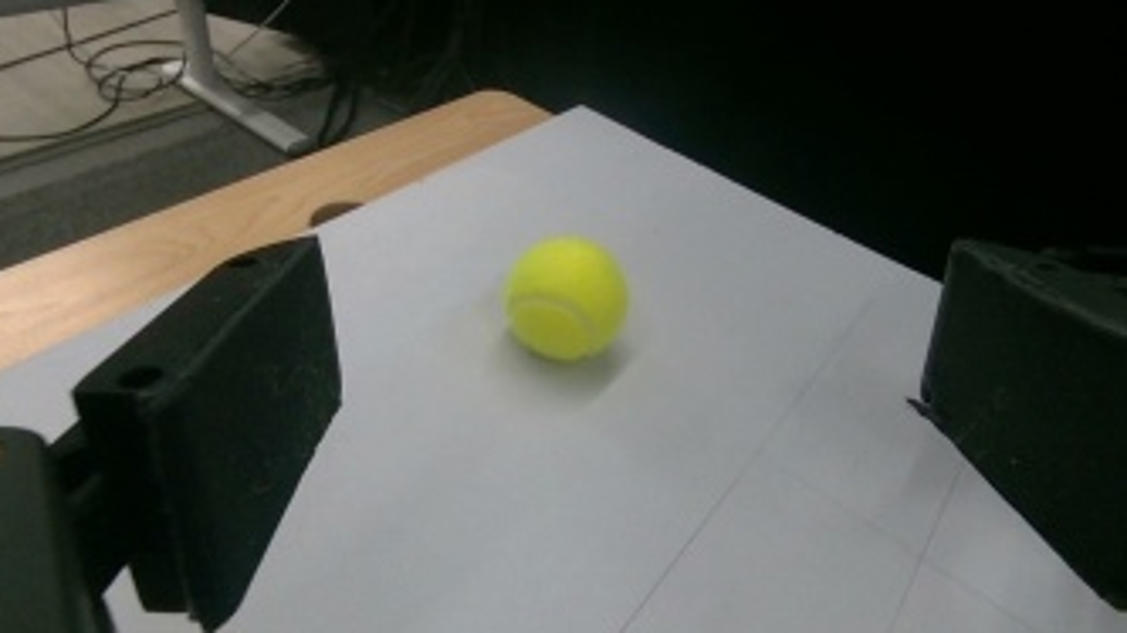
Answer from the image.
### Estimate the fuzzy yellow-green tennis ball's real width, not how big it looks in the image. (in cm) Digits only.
6.4

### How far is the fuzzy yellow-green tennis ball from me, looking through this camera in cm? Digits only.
37.3

